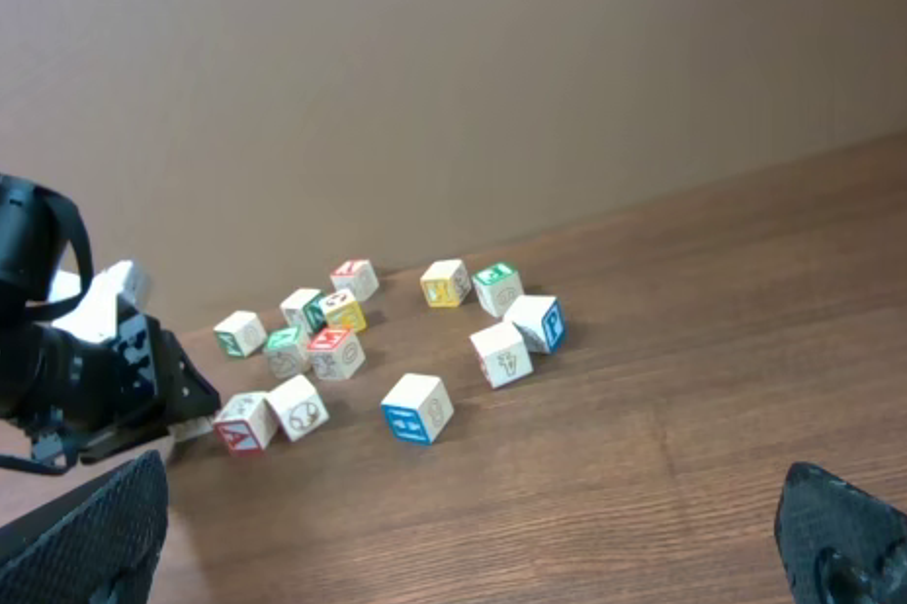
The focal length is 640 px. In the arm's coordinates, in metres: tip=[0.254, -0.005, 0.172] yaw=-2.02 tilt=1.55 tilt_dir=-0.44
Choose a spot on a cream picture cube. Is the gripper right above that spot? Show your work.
Cream picture cube: at (499, 341)
Where the gripper would land: below the picture
Offset right in the picture ≈ -0.028 m
Offset up in the picture ≈ 0.288 m
Picture right, in the arm's axes = (cos(yaw), sin(yaw)) = (cos(-2.02), sin(-2.02)) = (-0.434, -0.901)
Picture up, in the arm's axes = (-sin(yaw), cos(yaw)) = (0.901, -0.434)
Move = offset right * picture right + offset up * picture up = -0.028 * (-0.434, -0.901) + 0.288 * (0.901, -0.434) = (0.272, -0.100) m
Goal = tip + move = (0.254, -0.005) + (0.272, -0.100) = (0.526, -0.105) m
Distance to move = sqrt(0.272^2 + (-0.100)^2) = 0.290 m
Lined up (within 0.02 m)? 0.290 >= 0.02, so no
